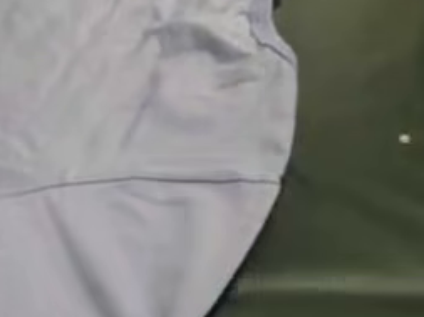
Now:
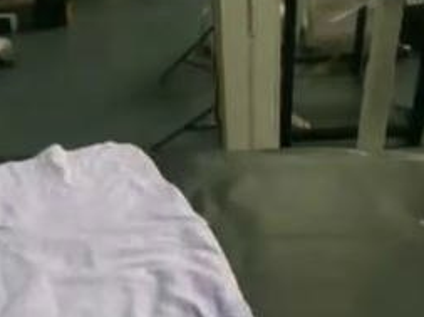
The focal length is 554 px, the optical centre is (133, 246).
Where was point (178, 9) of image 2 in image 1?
out of view
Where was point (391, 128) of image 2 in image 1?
out of view
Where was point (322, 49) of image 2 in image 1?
out of view
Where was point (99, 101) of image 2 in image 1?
out of view
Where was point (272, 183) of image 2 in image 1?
out of view
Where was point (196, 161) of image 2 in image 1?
out of view
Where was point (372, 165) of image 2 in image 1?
out of view
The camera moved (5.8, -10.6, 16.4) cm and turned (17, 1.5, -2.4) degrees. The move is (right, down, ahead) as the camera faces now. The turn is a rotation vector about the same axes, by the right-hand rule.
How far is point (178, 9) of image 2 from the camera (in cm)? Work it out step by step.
In image 1: out of view, so can't triangulate
Depth ~ 488.1 cm
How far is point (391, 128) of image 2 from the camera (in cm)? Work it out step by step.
In image 1: out of view, so can't triangulate
Depth ~ 220.7 cm
